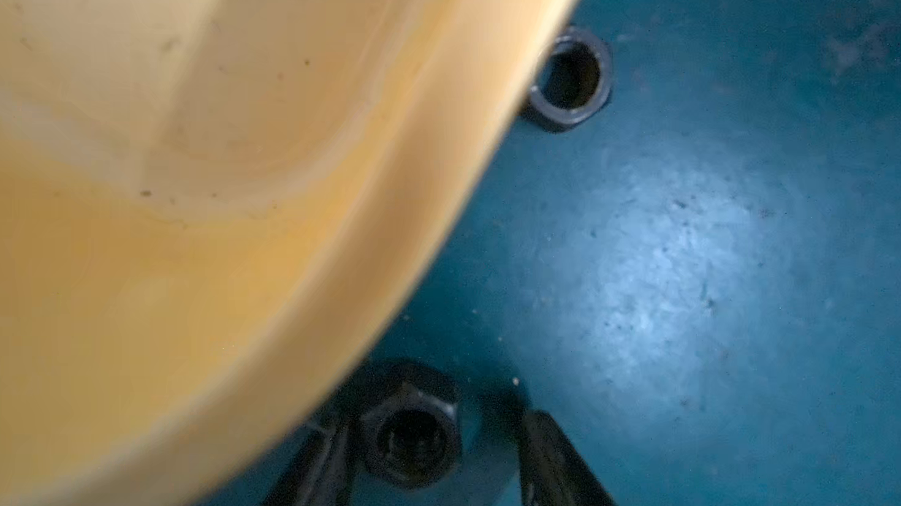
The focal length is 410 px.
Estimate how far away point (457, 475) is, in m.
0.096
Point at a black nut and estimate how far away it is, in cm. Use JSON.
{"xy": [409, 421], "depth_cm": 9.0}
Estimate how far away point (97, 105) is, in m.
0.083
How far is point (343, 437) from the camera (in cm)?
8.7
